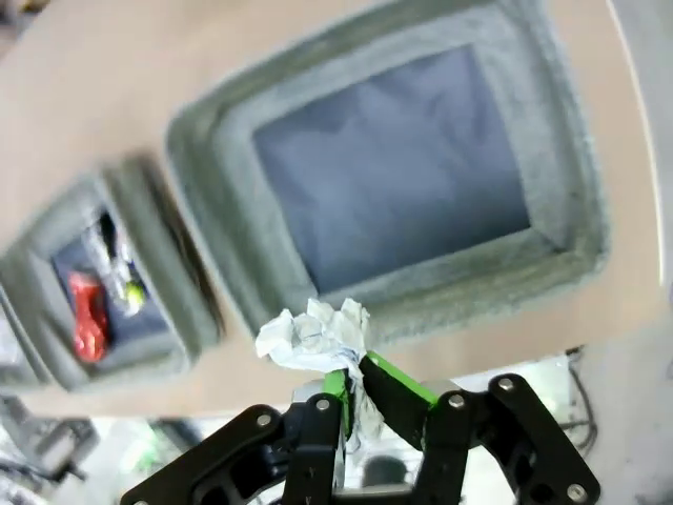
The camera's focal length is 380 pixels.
camera-to-pixel [219, 83] distance	0.235 m
pixel [609, 461] vs pixel [631, 150] nearer	pixel [631, 150]
pixel [62, 297] depth from viewpoint	0.453 m
more distant of pixel [420, 368] / pixel [43, 319]	pixel [43, 319]
viewer distance to pixel [294, 278]	0.355 m
